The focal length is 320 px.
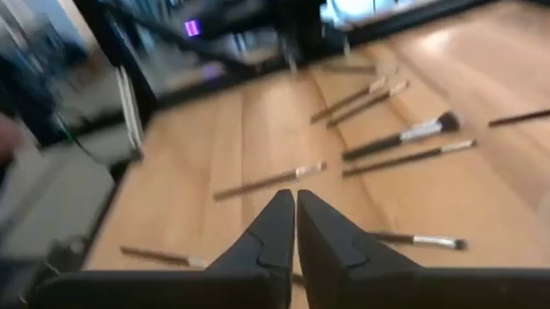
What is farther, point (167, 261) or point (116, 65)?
point (116, 65)

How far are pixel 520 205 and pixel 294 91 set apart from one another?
0.366 meters

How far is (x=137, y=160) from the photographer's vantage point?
529mm

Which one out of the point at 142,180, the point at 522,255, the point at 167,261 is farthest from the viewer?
the point at 142,180

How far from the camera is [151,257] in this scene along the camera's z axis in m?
0.350

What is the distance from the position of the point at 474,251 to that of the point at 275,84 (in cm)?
43.4

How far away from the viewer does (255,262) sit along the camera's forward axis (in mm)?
60

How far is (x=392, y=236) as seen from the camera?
28.4 cm

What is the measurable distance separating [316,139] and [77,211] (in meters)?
0.364

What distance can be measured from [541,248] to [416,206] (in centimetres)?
9.1

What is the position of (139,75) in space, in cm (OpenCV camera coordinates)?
(-26.6, -15.5, 62.2)

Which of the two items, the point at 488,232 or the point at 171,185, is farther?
the point at 171,185

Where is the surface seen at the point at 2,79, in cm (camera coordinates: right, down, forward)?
(-53.3, -14.7, 60.9)

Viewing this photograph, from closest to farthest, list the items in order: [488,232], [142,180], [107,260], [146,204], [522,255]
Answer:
[522,255]
[488,232]
[107,260]
[146,204]
[142,180]

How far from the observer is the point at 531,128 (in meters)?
0.337

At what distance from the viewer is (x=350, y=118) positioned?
17.52 inches

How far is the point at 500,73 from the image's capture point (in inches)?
16.75

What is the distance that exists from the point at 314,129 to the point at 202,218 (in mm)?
193

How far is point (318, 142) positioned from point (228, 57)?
300 millimetres

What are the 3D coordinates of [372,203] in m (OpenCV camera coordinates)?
(0.095, 0.048, 0.320)

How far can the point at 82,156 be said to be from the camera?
614mm

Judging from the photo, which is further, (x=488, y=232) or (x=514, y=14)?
(x=514, y=14)

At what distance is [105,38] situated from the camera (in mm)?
569
